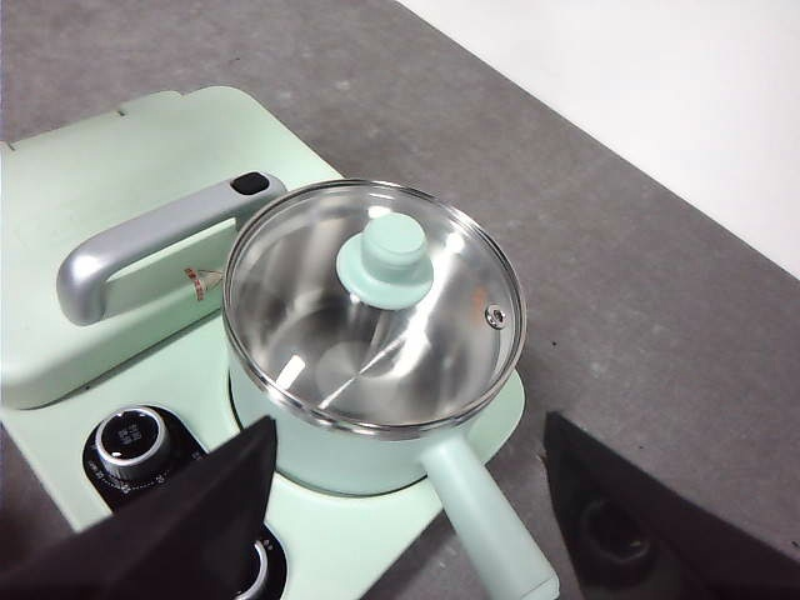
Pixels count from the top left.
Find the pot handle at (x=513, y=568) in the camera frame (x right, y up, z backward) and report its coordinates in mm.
(45, -117, -245)
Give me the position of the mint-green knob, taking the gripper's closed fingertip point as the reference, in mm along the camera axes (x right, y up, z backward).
(-13, 43, -136)
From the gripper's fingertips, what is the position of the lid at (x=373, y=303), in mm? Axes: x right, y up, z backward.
(-18, 27, -142)
